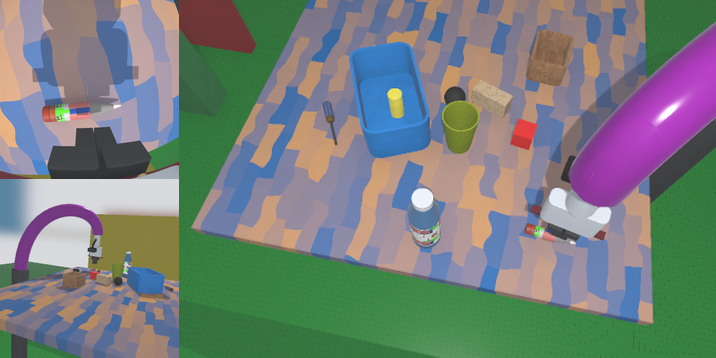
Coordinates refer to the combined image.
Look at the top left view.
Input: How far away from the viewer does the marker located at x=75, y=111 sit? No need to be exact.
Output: 12cm
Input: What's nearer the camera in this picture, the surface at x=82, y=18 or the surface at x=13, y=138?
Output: the surface at x=82, y=18
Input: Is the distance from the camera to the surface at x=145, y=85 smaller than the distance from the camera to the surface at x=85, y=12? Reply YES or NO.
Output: NO
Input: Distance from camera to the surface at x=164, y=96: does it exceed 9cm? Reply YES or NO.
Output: YES
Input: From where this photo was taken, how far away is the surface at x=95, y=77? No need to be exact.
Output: 13cm
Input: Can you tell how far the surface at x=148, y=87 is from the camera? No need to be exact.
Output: 14cm
